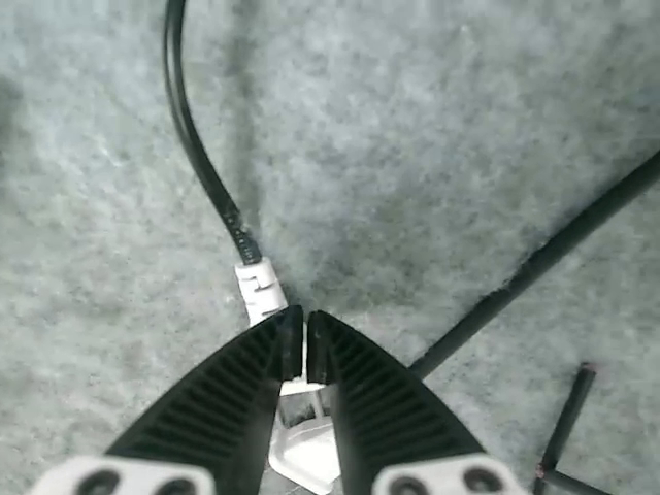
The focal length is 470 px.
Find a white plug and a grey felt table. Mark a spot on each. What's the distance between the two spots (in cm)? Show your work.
White plug: at (259, 289), depth: about 13.0 cm
Grey felt table: at (464, 124), depth: about 11.3 cm
Gap in the image plane: about 6.6 cm
Depth gap = 13.0 - 11.3 = 1.7 cm
Straight-line distance = sqrt(gap in the image plane^2 + depth gap^2) = sqrt(6.6^2 + 1.7^2) = 6.8 cm
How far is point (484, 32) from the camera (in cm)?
10.4
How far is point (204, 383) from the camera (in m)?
0.10
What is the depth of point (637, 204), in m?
0.12
